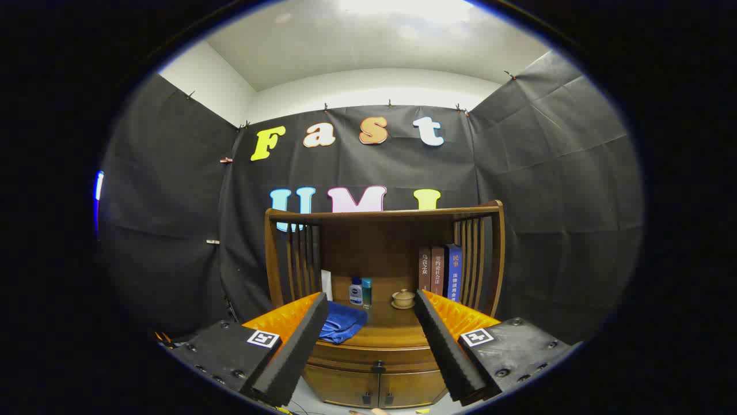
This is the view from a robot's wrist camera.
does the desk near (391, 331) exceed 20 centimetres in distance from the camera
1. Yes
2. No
1. Yes
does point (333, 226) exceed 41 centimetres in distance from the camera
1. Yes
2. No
1. Yes
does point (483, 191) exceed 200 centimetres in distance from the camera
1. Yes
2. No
2. No
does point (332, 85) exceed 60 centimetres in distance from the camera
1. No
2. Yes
2. Yes
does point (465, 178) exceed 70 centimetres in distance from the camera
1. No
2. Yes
2. Yes
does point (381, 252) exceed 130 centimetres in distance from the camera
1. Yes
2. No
2. No
